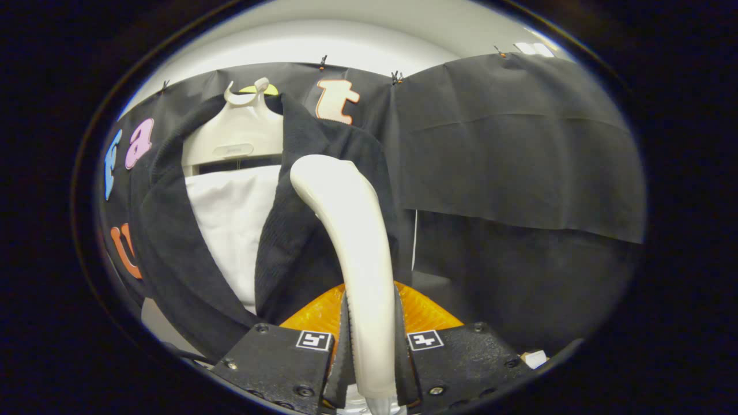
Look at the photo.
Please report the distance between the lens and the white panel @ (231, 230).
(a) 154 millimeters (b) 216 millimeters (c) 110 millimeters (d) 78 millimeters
a
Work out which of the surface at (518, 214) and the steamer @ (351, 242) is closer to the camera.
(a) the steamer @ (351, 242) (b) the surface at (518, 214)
a
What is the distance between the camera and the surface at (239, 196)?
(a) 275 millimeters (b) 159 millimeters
b
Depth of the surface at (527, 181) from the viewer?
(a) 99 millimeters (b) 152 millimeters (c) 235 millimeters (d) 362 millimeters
d
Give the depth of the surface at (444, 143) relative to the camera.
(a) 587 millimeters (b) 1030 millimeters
a
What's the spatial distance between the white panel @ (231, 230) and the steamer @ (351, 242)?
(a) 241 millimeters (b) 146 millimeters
b
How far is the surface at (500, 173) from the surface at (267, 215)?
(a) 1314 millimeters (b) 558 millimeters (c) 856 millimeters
b
